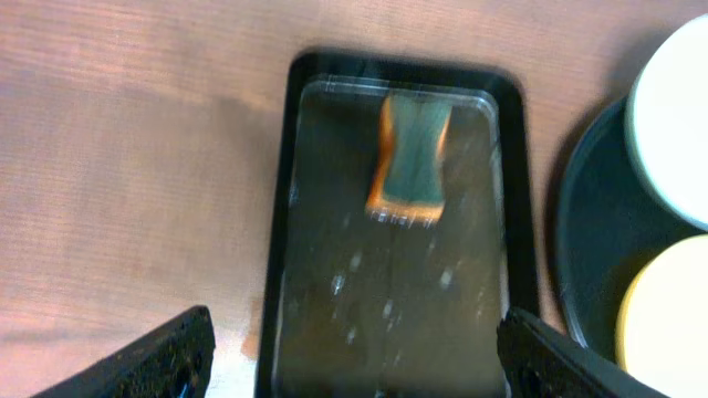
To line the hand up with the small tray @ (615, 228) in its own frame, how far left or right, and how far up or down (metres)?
right by 0.221 and down by 0.084
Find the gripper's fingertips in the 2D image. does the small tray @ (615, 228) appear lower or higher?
higher
